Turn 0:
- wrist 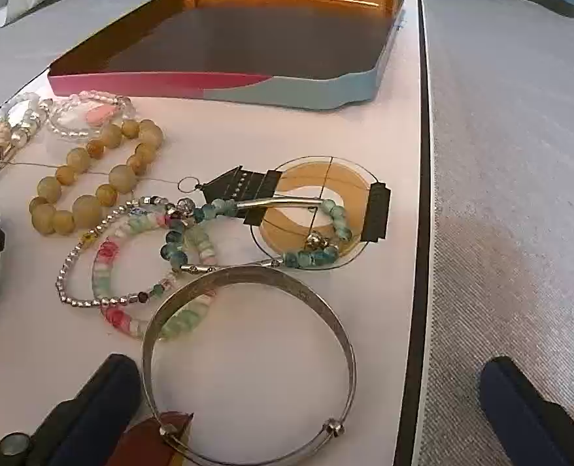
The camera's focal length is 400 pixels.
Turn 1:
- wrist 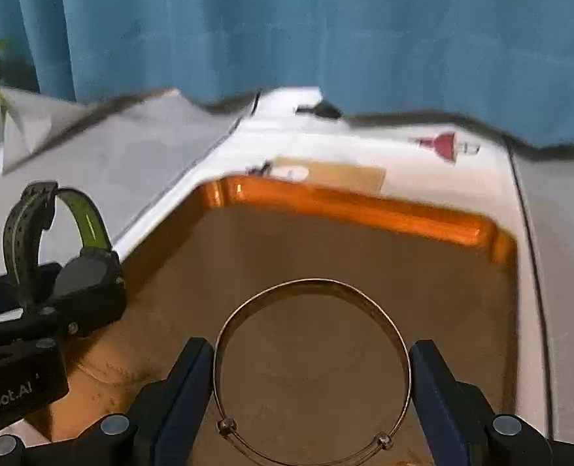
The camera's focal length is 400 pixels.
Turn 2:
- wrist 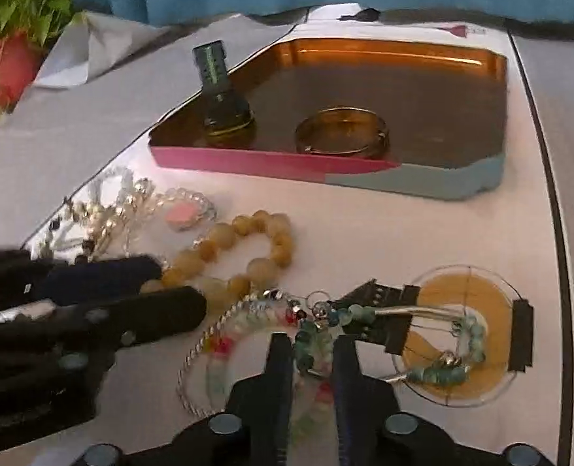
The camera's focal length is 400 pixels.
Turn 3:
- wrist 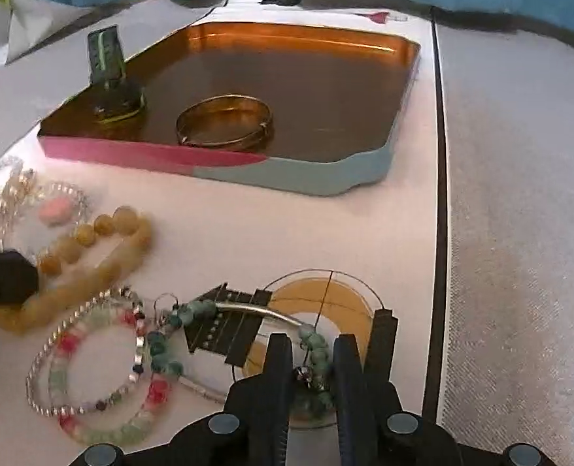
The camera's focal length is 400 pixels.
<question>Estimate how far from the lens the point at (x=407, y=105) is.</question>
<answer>26.6 cm</answer>
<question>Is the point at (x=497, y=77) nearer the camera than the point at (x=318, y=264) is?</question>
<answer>nope</answer>
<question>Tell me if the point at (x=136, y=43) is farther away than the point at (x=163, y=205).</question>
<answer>yep</answer>
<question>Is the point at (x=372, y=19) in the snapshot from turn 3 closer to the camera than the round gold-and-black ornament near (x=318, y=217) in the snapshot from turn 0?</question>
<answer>nope</answer>
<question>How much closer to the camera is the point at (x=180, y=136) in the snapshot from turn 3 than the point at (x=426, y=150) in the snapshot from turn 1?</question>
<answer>15.5 cm</answer>
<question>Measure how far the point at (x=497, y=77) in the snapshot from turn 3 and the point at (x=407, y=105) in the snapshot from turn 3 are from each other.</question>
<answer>12.7 cm</answer>
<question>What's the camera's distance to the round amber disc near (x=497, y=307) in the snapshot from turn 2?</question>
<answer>14.2 cm</answer>
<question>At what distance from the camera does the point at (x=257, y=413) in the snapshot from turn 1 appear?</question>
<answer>18.4 cm</answer>
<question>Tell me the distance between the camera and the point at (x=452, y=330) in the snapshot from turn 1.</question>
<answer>21.4 cm</answer>
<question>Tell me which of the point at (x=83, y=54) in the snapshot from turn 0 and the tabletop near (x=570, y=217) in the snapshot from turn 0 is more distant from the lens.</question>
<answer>the point at (x=83, y=54) in the snapshot from turn 0</answer>
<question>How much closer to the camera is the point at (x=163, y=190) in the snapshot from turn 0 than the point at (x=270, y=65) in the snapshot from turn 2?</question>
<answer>24.2 cm</answer>
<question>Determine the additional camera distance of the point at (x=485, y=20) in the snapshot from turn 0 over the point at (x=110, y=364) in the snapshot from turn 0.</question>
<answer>26.3 cm</answer>
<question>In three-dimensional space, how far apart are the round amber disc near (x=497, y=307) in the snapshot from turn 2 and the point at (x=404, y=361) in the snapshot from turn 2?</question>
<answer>4.6 cm</answer>
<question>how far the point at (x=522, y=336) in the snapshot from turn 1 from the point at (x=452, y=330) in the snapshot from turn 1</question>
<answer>4.3 cm</answer>
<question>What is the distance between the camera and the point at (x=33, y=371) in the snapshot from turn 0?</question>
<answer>11.6 cm</answer>
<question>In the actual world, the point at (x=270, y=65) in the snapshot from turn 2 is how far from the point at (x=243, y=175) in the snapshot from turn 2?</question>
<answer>22.5 cm</answer>
